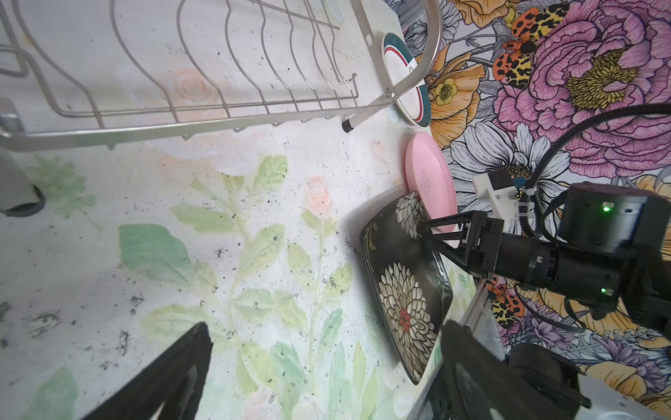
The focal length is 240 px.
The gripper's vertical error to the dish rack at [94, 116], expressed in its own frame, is 67 mm up.
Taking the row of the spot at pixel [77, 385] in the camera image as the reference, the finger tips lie above it.
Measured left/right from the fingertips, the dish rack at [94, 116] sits 150 mm left.
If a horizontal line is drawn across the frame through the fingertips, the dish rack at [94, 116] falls above it.
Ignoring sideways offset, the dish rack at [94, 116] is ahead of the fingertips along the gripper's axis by 96 mm.
